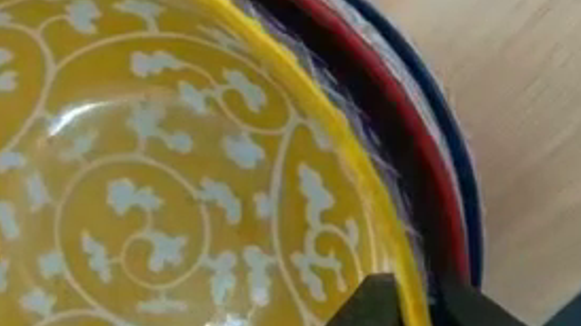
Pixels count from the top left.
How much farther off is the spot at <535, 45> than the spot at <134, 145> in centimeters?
3.0
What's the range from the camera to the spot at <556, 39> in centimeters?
17.8
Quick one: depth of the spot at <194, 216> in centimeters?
15.2
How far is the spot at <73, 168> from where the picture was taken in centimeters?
15.2
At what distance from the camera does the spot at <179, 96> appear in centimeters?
14.4
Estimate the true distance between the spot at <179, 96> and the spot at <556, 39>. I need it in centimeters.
10.1
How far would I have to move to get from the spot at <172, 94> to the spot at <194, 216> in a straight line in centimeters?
2.7
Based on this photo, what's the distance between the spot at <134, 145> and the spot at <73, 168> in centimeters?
1.4
